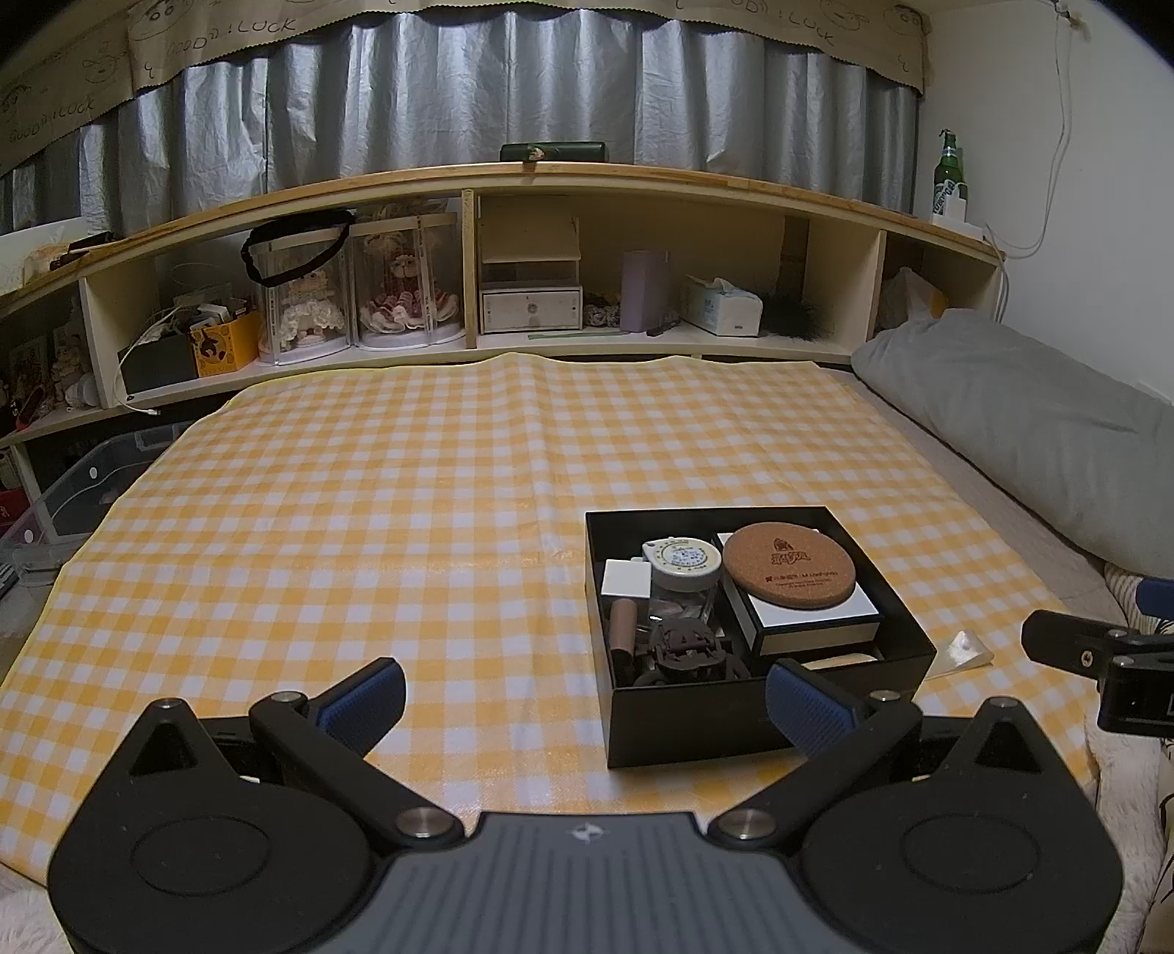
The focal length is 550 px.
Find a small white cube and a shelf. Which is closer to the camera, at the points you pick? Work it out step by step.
Small white cube: pixel (626, 578), depth ≈ 35.6 cm
Shelf: pixel (514, 346), depth ≈ 80.3 cm
Compare the depths: 35.6 < 80.3
Answer: small white cube
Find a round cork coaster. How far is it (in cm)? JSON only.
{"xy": [789, 563], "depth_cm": 36.4}
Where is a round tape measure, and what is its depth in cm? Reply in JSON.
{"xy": [681, 556], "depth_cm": 38.6}
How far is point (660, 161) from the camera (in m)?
0.916
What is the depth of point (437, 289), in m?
0.790
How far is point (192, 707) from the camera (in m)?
0.287
